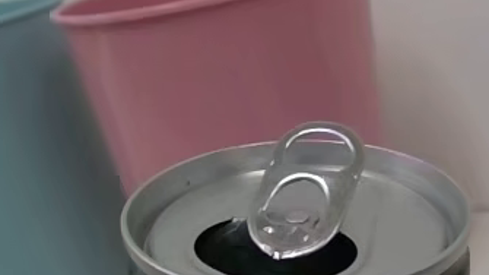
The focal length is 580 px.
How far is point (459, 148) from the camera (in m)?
0.429
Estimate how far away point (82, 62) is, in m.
0.251
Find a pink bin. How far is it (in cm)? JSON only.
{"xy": [159, 73], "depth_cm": 23.3}
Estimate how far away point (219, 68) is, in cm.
23.1
